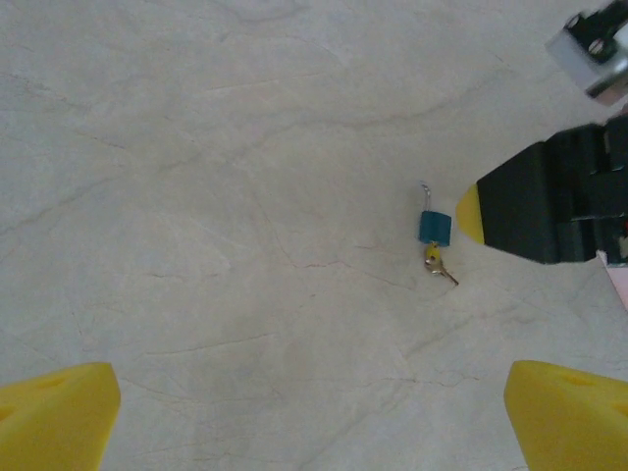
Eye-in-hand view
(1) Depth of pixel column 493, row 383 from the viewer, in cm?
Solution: Roughly 29.2 centimeters.
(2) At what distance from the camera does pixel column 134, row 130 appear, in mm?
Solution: Roughly 295 millimeters.
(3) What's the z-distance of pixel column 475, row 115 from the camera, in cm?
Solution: Roughly 34.8 centimeters.
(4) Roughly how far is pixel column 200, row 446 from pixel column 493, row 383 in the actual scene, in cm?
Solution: Roughly 21.7 centimeters.
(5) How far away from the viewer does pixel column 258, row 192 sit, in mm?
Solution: Roughly 298 millimeters.
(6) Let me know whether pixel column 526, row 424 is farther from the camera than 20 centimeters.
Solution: No.
